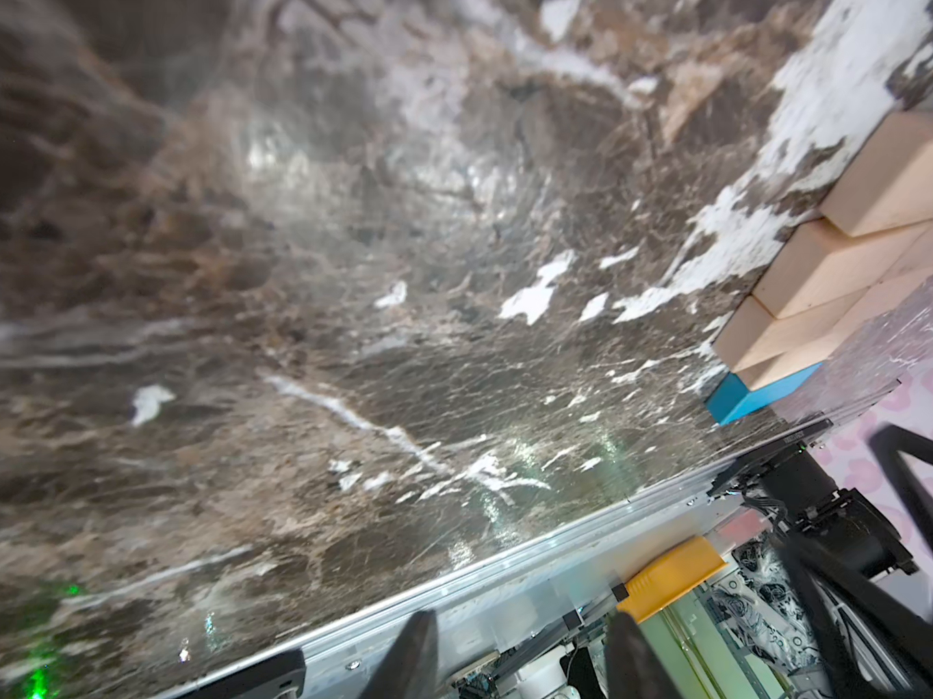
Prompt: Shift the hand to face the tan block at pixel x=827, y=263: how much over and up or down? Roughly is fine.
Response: right: 10 cm; up: 5 cm

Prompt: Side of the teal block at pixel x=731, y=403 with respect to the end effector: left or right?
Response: right

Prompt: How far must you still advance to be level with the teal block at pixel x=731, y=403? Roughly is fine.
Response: 15 cm

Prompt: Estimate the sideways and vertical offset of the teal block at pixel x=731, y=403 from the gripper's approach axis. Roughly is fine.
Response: right: 11 cm; down: 3 cm

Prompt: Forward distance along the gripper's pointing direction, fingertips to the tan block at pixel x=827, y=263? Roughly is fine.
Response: 9 cm

